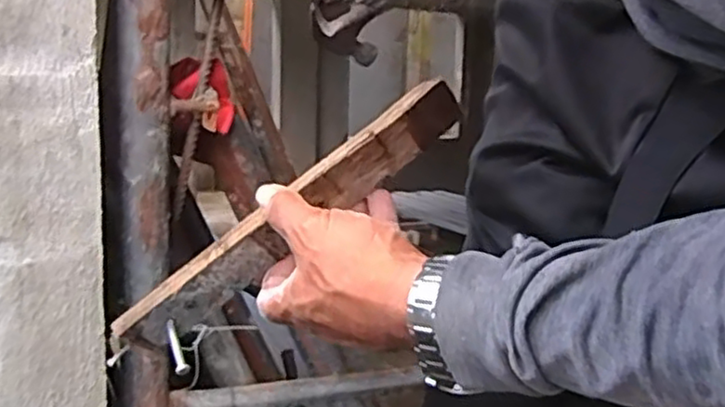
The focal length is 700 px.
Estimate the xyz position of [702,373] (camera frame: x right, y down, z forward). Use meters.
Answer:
(0.117, 0.059, 0.241)

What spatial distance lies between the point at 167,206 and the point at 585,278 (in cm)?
42.4

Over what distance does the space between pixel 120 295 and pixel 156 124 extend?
0.498 ft

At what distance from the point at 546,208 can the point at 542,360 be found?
0.586 feet

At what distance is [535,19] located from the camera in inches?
17.54

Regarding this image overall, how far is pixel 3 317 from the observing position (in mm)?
512

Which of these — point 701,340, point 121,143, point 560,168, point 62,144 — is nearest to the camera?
point 701,340

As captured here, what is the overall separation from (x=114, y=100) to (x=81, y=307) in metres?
0.171

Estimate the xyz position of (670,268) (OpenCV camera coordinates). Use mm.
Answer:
(112, 24, 254)

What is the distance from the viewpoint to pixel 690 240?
262 millimetres

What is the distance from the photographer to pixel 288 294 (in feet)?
1.297

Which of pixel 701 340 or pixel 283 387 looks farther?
pixel 283 387

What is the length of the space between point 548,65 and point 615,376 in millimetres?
229

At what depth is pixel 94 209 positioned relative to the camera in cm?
53.2

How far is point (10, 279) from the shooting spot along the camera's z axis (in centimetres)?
51.1

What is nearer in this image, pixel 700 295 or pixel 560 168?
pixel 700 295

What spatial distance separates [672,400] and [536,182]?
21.1 centimetres

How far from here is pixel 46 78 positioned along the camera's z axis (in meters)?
0.502

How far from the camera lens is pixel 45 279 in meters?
0.522

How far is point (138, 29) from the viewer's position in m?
0.572

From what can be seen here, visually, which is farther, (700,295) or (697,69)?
(697,69)

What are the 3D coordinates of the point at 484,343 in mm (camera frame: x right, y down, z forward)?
(52, 60, 299)

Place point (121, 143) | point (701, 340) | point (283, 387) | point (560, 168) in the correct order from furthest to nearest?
1. point (283, 387)
2. point (121, 143)
3. point (560, 168)
4. point (701, 340)
